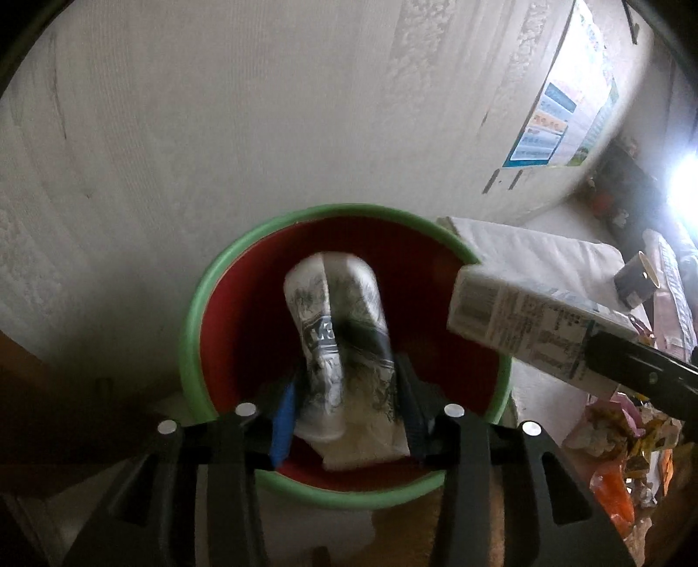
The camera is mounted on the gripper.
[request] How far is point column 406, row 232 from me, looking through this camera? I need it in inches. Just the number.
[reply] 9.3
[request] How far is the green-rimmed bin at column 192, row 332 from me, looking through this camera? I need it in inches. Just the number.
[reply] 5.5
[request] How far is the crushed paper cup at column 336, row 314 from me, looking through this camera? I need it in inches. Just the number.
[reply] 4.5
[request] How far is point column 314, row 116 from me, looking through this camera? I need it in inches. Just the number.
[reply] 9.4
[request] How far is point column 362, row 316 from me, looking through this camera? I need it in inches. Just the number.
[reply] 4.3
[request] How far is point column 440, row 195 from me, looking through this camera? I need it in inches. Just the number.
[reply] 20.1
